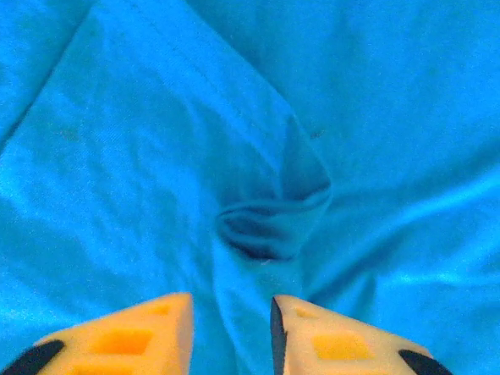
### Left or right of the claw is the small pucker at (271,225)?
Right for the small pucker at (271,225).

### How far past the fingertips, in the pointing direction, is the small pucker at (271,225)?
About 3.7 cm along the axis.

